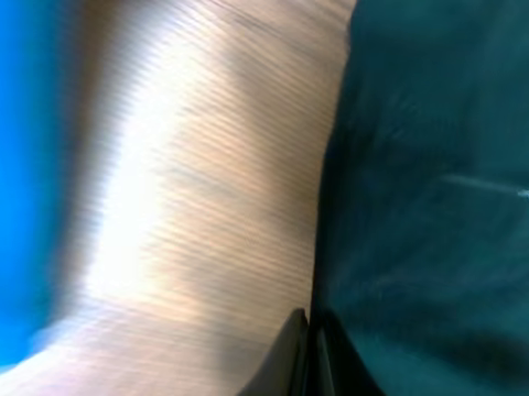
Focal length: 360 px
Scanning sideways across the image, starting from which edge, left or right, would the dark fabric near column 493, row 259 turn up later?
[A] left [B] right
A
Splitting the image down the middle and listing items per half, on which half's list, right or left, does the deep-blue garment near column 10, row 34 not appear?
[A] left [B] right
B
